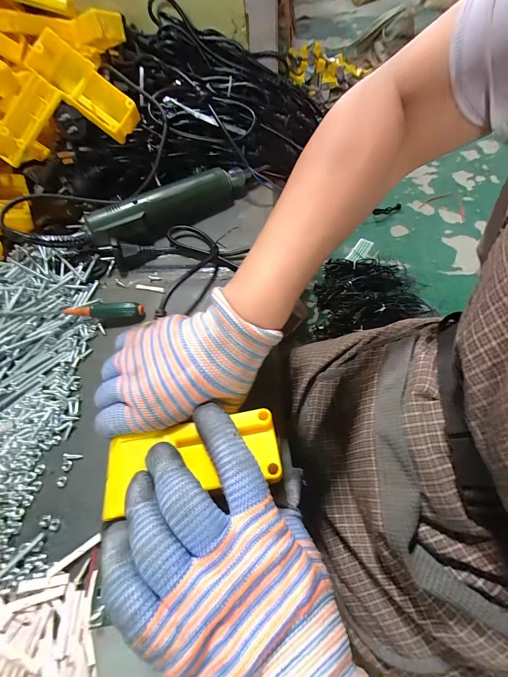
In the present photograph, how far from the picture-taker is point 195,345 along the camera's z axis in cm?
19.1

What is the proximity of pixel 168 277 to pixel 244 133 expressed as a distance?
0.739 ft

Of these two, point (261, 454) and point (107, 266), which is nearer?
point (261, 454)

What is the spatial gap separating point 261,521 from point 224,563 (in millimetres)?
25

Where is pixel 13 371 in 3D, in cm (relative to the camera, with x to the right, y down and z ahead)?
(-22.7, 3.1, 27.7)

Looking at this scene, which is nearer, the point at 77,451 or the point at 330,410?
the point at 77,451

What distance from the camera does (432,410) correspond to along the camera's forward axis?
0.789 ft

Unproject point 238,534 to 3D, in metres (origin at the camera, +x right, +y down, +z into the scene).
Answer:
(-0.008, 0.096, 0.144)

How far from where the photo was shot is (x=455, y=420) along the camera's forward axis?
228 millimetres

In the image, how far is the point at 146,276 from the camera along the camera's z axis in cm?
33.6

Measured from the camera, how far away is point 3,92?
35.8 centimetres

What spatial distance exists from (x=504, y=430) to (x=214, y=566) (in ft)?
0.53

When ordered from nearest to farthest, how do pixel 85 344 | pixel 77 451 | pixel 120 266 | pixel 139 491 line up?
pixel 139 491 → pixel 77 451 → pixel 85 344 → pixel 120 266

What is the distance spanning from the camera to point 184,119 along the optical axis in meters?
0.37

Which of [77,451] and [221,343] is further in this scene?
[77,451]

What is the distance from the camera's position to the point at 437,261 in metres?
1.39

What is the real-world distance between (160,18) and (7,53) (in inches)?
8.29

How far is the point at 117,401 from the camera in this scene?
196mm

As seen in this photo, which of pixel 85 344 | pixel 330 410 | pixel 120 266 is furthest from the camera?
pixel 330 410

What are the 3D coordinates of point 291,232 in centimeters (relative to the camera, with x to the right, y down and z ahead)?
(2.5, -7.2, 20.1)

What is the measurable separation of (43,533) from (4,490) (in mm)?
49

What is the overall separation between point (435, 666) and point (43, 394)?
0.42 meters

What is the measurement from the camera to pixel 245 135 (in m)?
0.38
